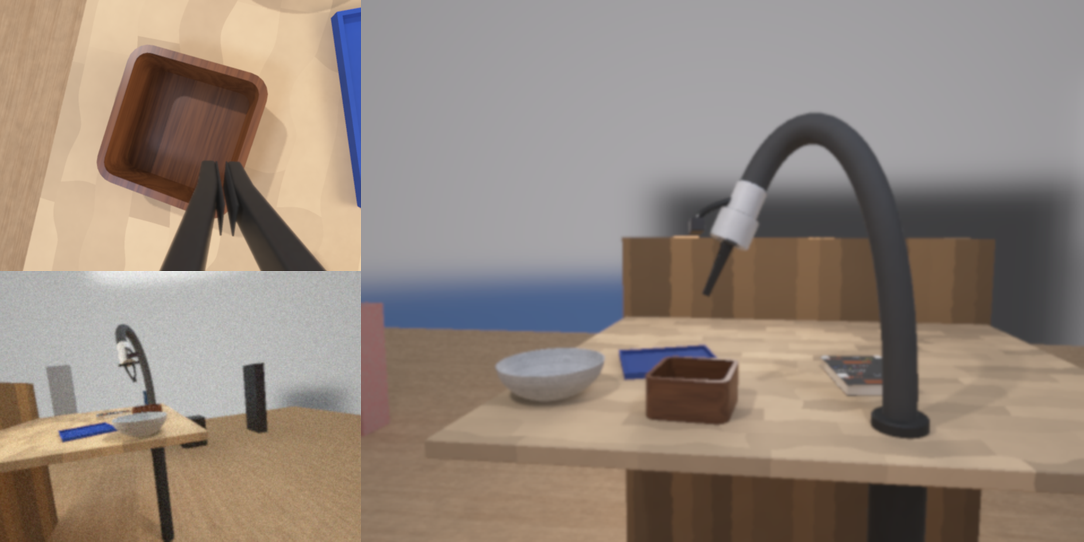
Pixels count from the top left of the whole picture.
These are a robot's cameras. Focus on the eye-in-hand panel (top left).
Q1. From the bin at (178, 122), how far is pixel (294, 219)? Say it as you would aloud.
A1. eighteen centimetres

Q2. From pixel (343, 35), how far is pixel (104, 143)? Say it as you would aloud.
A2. twenty-eight centimetres

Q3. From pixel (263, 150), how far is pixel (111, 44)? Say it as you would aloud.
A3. twenty-four centimetres

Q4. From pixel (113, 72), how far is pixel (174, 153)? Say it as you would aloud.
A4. thirteen centimetres

